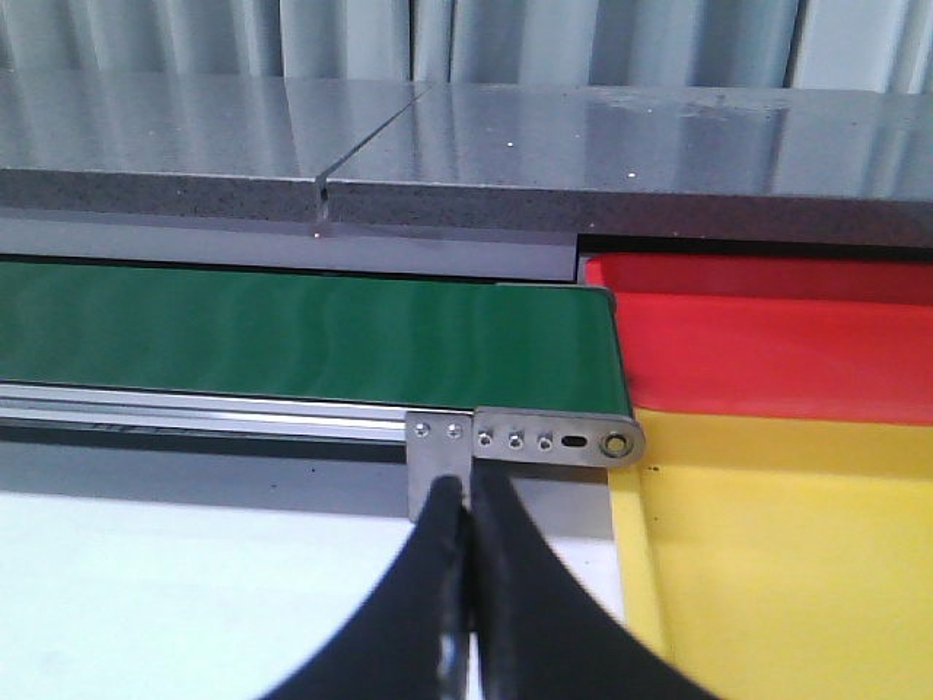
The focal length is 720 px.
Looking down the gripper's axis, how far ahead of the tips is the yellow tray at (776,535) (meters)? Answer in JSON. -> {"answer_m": 0.207}
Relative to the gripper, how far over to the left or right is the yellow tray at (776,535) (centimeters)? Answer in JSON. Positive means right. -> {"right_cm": 15.3}
